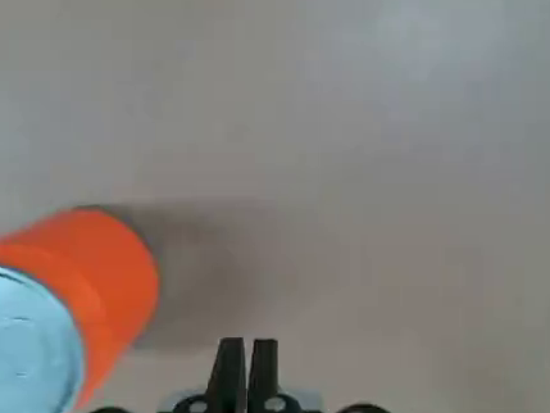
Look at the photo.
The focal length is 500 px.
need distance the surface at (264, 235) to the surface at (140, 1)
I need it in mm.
303 mm
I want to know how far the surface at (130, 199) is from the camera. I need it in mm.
592 mm
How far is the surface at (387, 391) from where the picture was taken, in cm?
62.1 cm
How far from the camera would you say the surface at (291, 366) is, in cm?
62.0 cm
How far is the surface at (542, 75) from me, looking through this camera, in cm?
55.0 cm
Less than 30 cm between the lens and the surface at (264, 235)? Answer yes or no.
No
